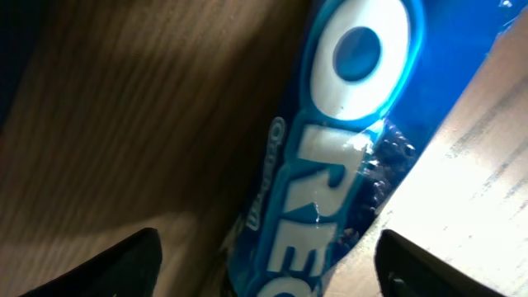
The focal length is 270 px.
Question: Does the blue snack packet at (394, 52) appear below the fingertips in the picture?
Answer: No.

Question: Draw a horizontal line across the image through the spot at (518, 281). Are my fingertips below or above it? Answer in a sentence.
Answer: In the image, the fingertips are above the spot at (518, 281).

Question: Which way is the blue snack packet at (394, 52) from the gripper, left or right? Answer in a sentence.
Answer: With respect to the fingers, the blue snack packet at (394, 52) is located on the right.

